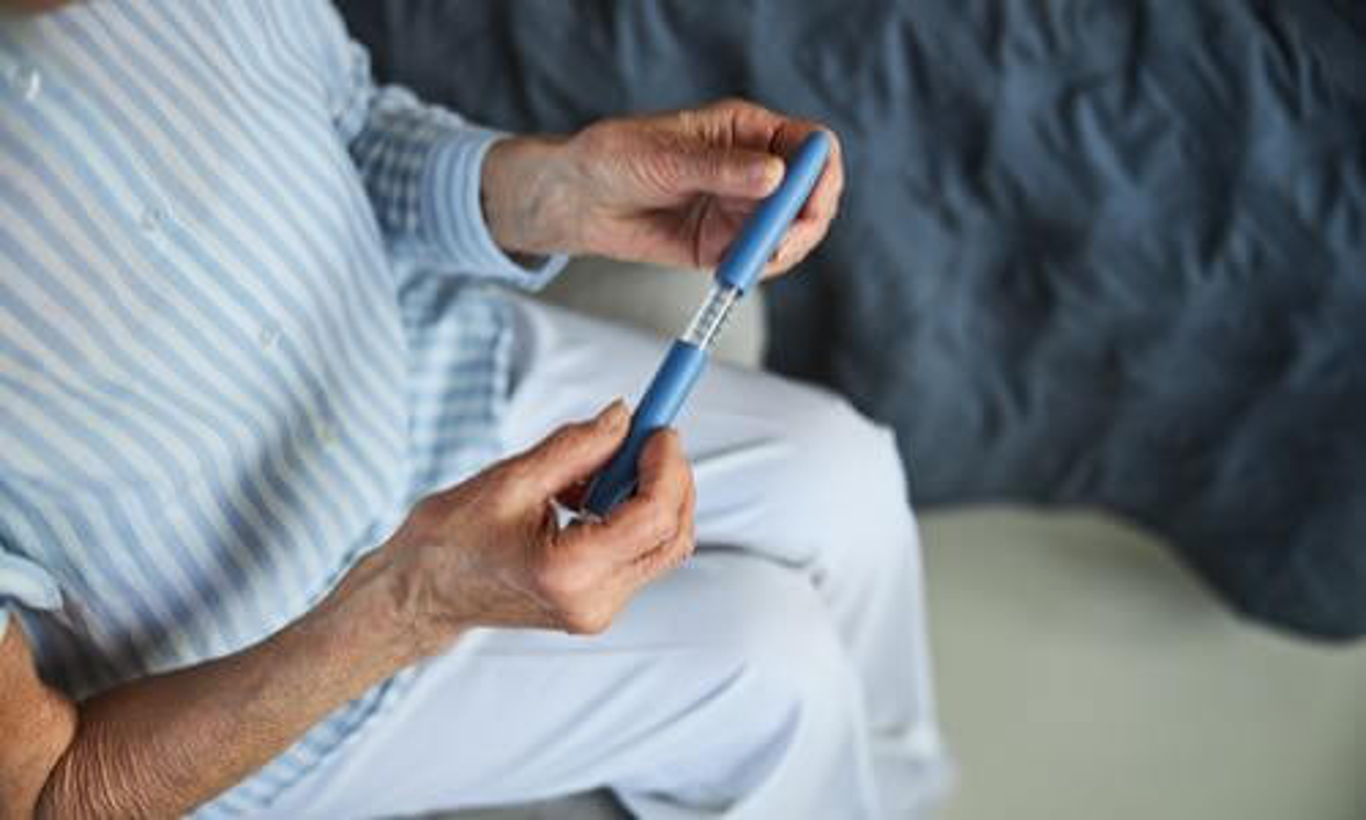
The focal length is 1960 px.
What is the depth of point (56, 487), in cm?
66.6
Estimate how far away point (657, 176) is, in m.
0.730
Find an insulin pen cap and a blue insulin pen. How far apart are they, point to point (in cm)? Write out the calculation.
Insulin pen cap: pixel (774, 214), depth ≈ 68.7 cm
Blue insulin pen: pixel (708, 321), depth ≈ 67.7 cm
Offset in the image plane ≈ 4.4 cm
Depth offset = 68.7 − 67.7 = 1.0 cm
Distance = √(offset in the image plane² + depth offset²) = √(4.4² + 1.0²) = 4.5 cm
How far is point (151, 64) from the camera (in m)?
0.686
